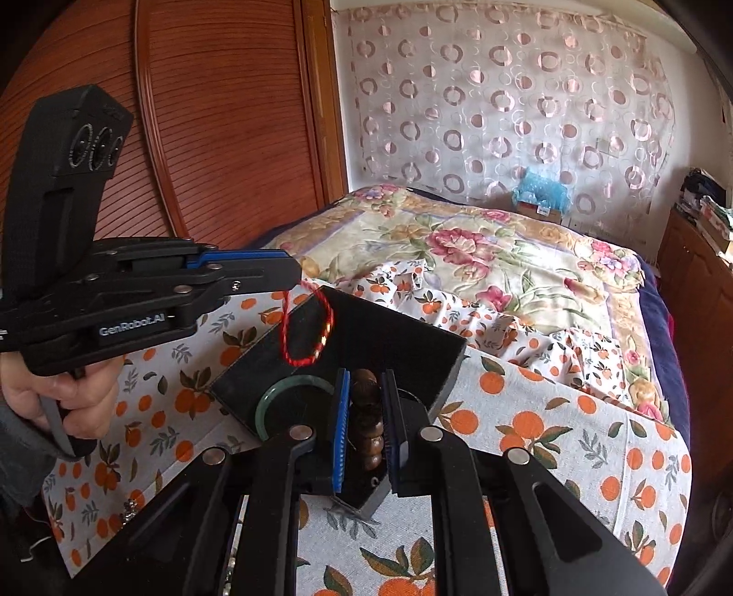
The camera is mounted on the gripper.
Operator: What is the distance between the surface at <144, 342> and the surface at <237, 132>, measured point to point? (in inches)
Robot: 40.1in
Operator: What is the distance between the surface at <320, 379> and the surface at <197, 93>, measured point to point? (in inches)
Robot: 37.9in
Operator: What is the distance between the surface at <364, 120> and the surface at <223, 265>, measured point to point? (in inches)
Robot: 86.1in
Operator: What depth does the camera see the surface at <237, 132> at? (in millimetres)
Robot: 781mm
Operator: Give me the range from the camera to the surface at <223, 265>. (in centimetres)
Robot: 11.8cm
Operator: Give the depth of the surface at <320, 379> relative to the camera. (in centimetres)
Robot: 21.0cm
